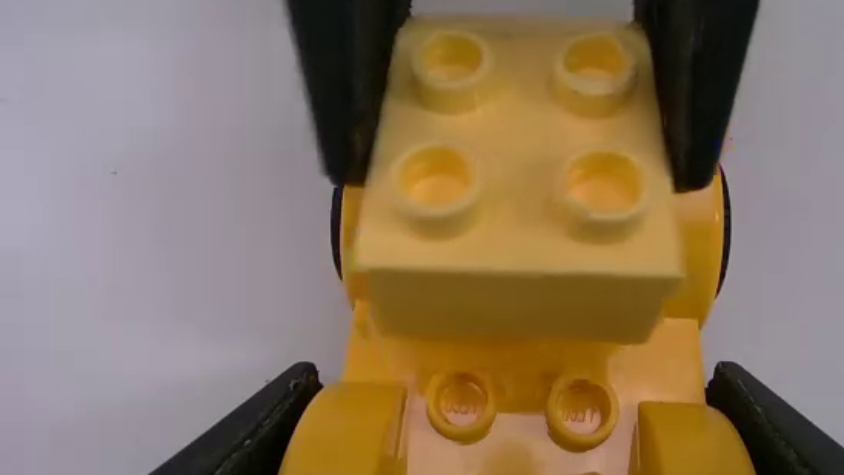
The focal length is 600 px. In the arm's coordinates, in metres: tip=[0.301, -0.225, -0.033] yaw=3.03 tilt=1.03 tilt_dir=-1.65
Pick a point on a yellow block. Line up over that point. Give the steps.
Yellow block: pixel (517, 217)
Spot straight below the gripper: (508, 398)
Offset right in the picture ≈ 0.004 m
Offset up in the picture ≈ 0.009 m
Picture right, in the arm's axes = (cos(yaw), sin(yaw)) = (cos(3.03), sin(3.03)) = (-0.994, 0.111)
Picture up, in the arm's axes = (-sin(yaw), cos(yaw)) = (-0.111, -0.994)
Move = offset right * picture right + offset up * picture up = 0.004 * (-0.994, 0.111) + 0.009 * (-0.111, -0.994) = (-0.005, -0.009) m
Target = tip + move = (0.301, -0.225) + (-0.005, -0.009) = (0.296, -0.234) m
Distance to move = sqrt((-0.005)^2 + (-0.009)^2) = 0.010 m
Lined up before the move (within 0.02 m)? 0.010 < 0.02, so yes
